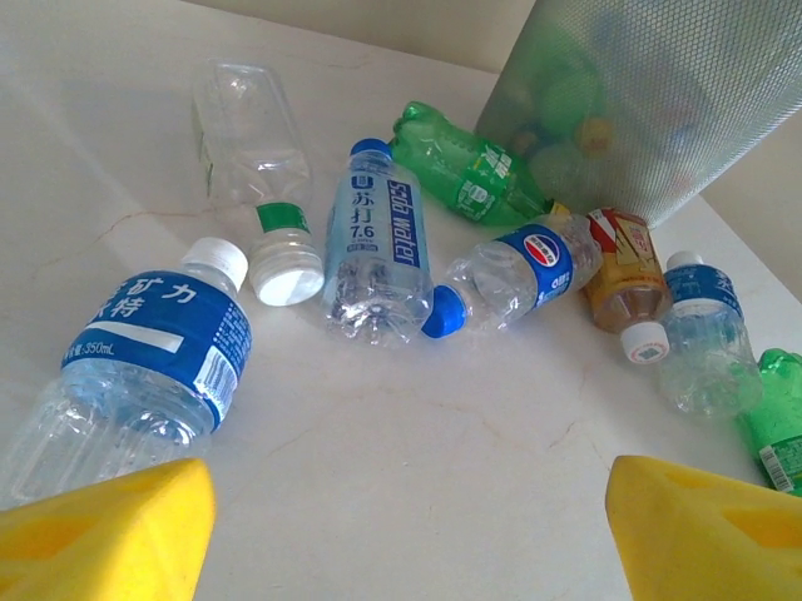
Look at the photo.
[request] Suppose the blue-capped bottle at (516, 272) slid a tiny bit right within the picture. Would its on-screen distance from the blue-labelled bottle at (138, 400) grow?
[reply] yes
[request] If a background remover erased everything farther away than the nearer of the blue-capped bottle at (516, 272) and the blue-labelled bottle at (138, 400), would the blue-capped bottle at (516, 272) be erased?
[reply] yes
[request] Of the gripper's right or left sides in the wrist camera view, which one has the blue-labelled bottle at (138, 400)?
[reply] left
